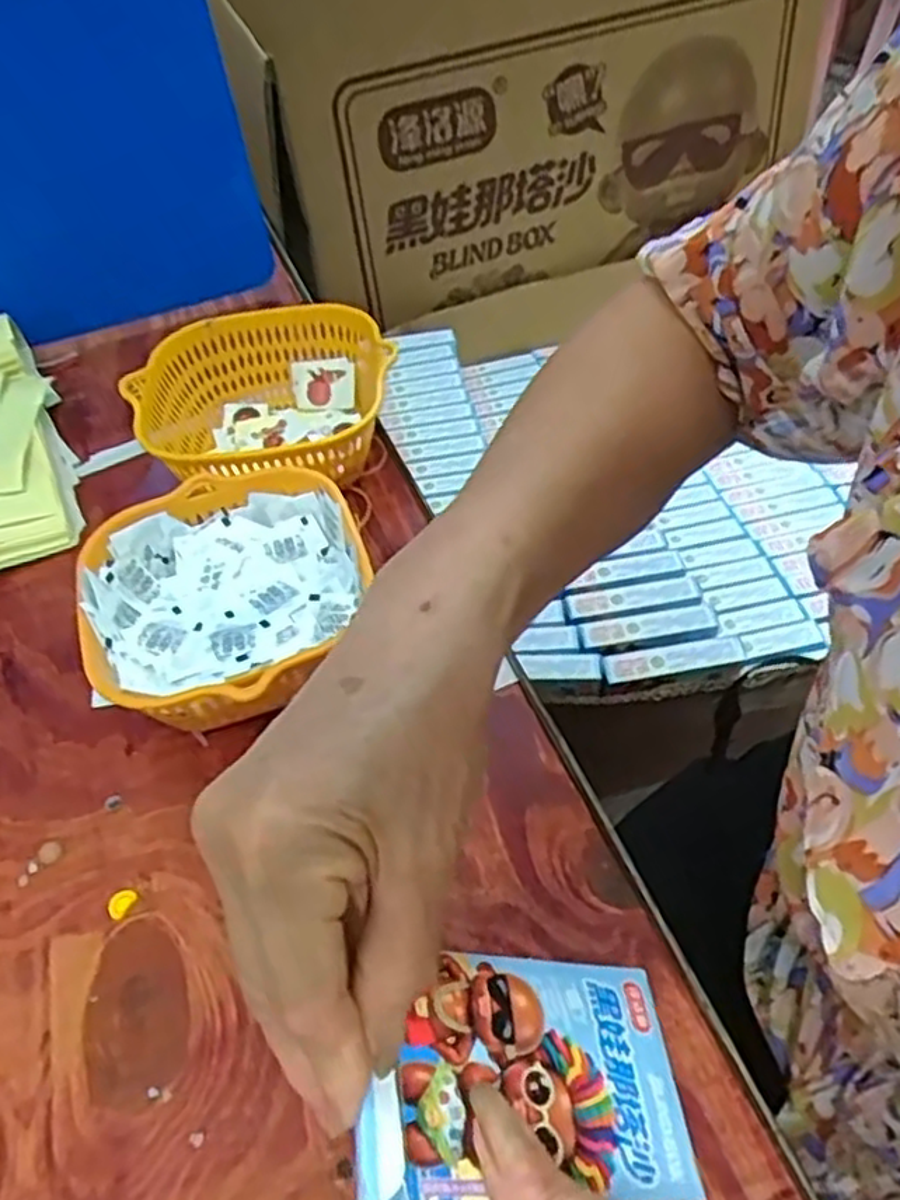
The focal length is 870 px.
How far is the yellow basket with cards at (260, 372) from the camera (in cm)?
55.7
